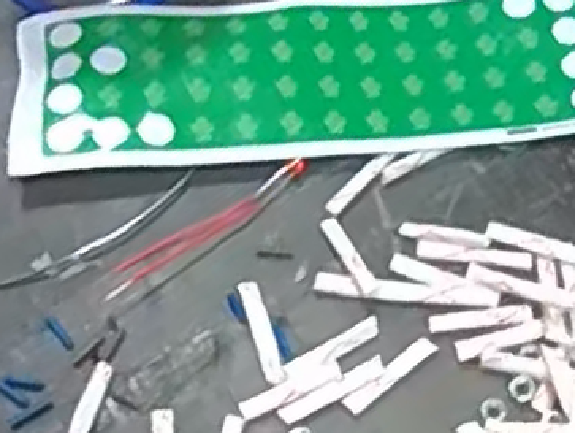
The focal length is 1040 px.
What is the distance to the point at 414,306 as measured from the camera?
0.937 ft

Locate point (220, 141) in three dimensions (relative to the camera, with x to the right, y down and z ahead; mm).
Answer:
(-19, -22, 307)

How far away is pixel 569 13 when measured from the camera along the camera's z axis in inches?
13.07

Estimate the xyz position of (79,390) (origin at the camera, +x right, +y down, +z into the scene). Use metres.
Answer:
(-0.055, 0.046, 0.276)

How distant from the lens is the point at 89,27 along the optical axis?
326 millimetres

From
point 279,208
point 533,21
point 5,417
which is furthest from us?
point 533,21

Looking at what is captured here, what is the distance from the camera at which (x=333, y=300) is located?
11.31 inches

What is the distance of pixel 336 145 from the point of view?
12.16 inches

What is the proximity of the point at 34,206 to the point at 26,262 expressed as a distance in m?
0.018

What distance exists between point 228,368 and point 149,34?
0.111 m

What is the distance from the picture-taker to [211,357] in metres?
0.279

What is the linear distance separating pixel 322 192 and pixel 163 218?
46 millimetres

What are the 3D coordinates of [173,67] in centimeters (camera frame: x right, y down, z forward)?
(-3.4, -4.5, 31.7)

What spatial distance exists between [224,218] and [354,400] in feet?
0.214

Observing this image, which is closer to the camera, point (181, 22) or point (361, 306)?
point (361, 306)

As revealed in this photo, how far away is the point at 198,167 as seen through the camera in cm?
30.5

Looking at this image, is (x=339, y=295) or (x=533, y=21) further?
(x=533, y=21)

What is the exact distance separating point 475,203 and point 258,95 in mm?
72

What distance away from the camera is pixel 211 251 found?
295 mm

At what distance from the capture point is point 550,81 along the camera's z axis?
1.053 ft

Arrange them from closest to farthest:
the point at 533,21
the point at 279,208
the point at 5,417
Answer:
the point at 5,417 < the point at 279,208 < the point at 533,21

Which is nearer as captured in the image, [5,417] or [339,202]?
[5,417]
